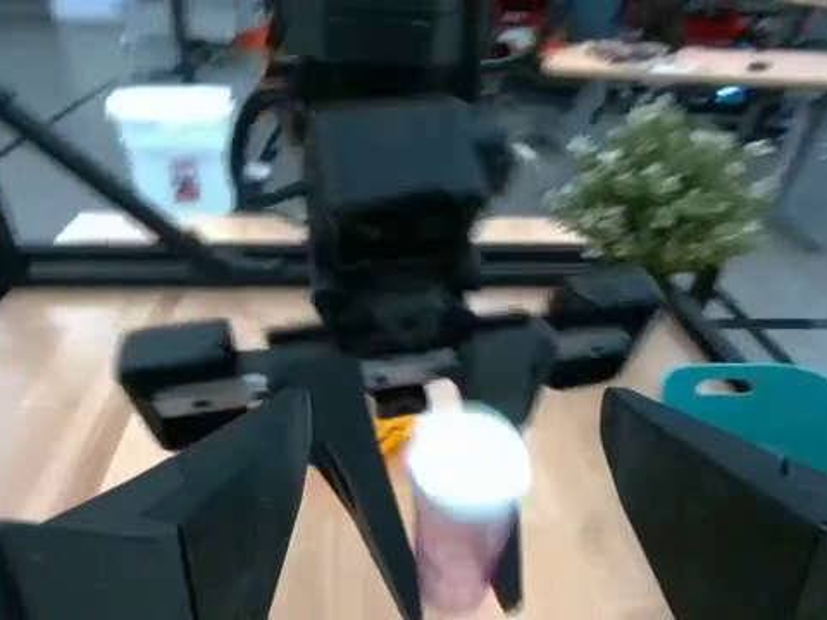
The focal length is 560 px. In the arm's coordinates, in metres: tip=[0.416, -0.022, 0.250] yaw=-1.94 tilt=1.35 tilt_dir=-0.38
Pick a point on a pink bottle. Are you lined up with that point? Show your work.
Pink bottle: pixel (469, 462)
Going straight down, the gripper lands at: (446, 471)
Gap right in the picture ≈ 0.005 m
Gap up in the picture ≈ 0.002 m
Picture right, in the arm's axes = (cos(yaw), sin(yaw)) = (cos(-1.94), sin(-1.94)) = (-0.361, -0.933)
Picture up, in the arm's axes = (-sin(yaw), cos(yaw)) = (0.933, -0.361)
Move = gap right × picture right + gap up × picture up = 0.005 × (-0.361, -0.933) + 0.002 × (0.933, -0.361) = (0.000, -0.005) m
Goal = tip + move = (0.416, -0.022) + (0.000, -0.005) = (0.416, -0.027) m
Distance to move = √(0.000² + (-0.005)²) = 0.005 m
Lined up (within 0.02 m)? 0.005 < 0.02, so yes
